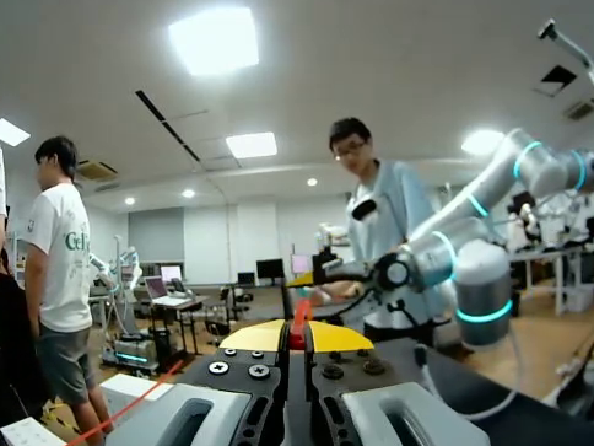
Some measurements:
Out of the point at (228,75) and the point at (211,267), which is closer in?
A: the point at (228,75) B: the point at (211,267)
A

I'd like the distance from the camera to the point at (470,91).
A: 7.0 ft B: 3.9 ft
A

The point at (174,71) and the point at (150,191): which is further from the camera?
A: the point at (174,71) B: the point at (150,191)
B

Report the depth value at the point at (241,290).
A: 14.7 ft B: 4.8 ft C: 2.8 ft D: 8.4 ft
A

